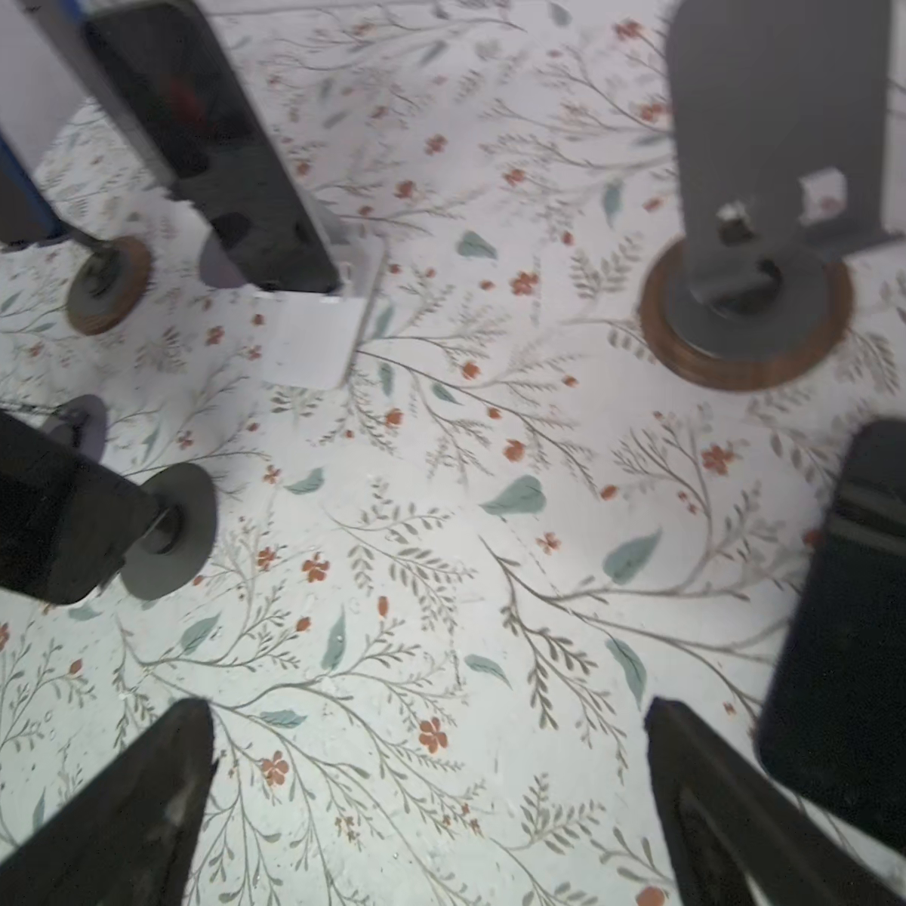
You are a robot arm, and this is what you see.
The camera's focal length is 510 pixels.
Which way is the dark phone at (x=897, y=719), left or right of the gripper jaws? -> right
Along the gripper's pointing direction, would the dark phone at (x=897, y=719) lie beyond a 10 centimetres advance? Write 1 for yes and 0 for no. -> 0
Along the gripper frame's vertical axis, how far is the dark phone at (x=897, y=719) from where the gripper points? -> down 8.0 centimetres
